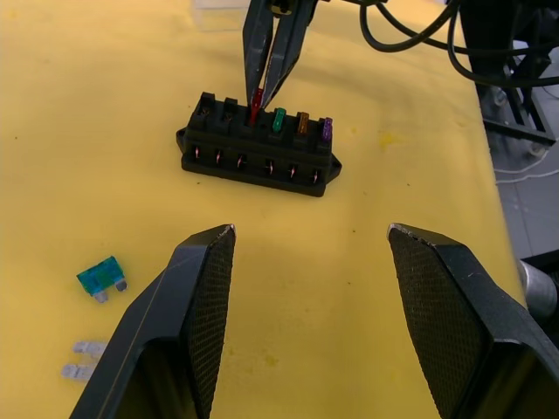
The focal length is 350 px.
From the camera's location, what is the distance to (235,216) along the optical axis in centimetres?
20.5

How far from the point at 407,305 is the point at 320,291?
96 mm

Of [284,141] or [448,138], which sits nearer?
[284,141]

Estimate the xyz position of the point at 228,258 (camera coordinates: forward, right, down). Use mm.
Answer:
(92, -14, 13)

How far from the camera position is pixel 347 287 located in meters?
0.184

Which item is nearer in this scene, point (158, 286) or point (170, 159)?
point (158, 286)

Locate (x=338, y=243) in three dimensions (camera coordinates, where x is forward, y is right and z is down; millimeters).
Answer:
(203, 33, 21)

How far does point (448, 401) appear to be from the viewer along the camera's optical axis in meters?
0.067

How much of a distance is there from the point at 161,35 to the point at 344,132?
190 mm

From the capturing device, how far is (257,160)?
0.212 m

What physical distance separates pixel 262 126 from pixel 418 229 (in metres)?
0.140

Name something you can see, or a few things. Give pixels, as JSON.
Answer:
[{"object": "clear cover", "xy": [217, 11]}, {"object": "grey fuse", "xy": [85, 373]}]

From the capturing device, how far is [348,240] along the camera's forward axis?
8.08 inches

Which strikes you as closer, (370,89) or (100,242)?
(100,242)

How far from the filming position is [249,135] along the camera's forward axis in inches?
8.04

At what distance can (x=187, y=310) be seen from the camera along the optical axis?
2.43 inches

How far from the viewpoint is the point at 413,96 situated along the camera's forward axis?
1.037ft

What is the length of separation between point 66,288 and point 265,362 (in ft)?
0.330
